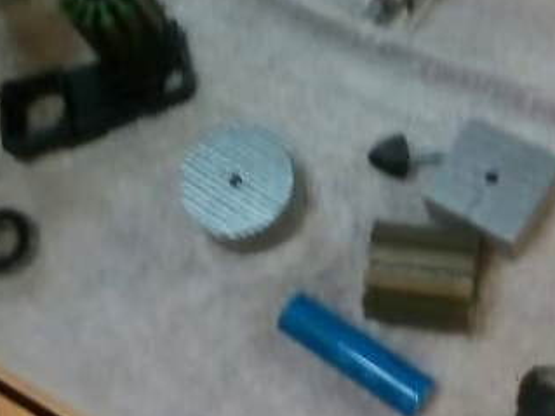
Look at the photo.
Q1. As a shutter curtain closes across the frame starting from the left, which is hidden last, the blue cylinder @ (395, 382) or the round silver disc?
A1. the blue cylinder

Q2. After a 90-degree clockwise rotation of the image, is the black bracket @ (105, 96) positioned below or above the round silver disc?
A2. above

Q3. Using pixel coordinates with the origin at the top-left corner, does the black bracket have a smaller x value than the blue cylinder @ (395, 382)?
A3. yes

